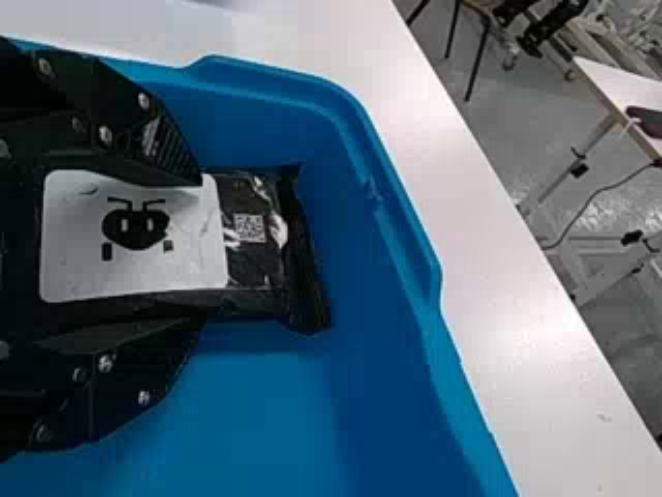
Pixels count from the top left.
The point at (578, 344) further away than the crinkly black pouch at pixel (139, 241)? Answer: yes
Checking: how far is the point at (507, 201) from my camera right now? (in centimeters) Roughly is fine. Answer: approx. 36 cm
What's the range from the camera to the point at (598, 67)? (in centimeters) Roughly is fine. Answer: approx. 95 cm
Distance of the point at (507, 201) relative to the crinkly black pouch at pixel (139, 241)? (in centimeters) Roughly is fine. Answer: approx. 29 cm
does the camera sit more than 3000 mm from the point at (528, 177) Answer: no
